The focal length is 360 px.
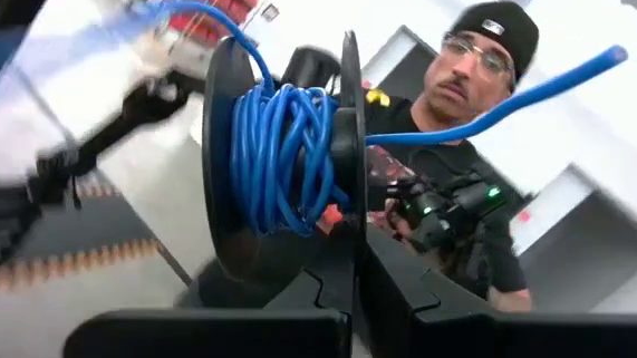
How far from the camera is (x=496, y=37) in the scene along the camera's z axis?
629 mm

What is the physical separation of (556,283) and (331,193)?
3650 millimetres

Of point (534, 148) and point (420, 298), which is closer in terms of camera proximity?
point (420, 298)

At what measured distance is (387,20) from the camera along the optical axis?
3.172m

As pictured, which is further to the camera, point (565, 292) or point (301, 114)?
point (565, 292)

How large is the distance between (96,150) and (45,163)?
0.125m

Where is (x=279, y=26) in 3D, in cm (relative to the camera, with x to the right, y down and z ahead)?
(-37.6, -146.6, 343.5)

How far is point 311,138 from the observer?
104 mm

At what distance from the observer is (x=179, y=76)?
626 mm

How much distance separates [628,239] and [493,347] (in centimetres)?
374.6

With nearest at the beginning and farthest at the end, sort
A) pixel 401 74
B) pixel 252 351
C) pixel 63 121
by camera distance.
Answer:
pixel 252 351 → pixel 63 121 → pixel 401 74

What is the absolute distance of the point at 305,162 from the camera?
0.345ft

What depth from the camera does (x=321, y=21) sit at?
10.928ft

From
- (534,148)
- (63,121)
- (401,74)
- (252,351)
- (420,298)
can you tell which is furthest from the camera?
(401,74)

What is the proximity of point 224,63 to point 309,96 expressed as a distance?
0.028m

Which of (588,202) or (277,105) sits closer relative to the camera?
(277,105)

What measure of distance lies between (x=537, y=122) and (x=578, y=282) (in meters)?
1.380

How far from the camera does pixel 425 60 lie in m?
3.172

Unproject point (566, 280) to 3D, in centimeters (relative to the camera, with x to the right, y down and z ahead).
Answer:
(207.1, 85.0, 300.3)

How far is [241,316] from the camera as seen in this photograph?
3.5cm

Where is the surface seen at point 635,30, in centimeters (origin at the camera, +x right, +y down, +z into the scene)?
(233.1, -109.2, 262.1)

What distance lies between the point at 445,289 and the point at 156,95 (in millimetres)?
674

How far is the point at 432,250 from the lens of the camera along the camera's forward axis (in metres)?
0.566
